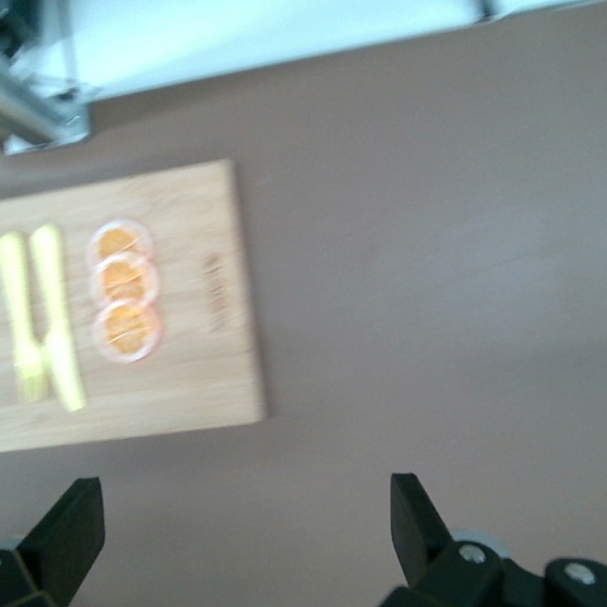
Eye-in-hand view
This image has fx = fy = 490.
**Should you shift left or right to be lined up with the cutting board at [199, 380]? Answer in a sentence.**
Aligning the TCP with the cutting board requires a shift to the left.

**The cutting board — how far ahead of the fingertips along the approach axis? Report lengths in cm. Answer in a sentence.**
The remaining forward travel before the fingers are even with the cutting board is 27.9 cm.

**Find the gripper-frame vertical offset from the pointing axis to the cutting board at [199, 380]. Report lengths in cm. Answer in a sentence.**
The TCP, moving up or down in the end effector's frame to center on the cutting board at [199, 380], needs to go 4.0 cm down.

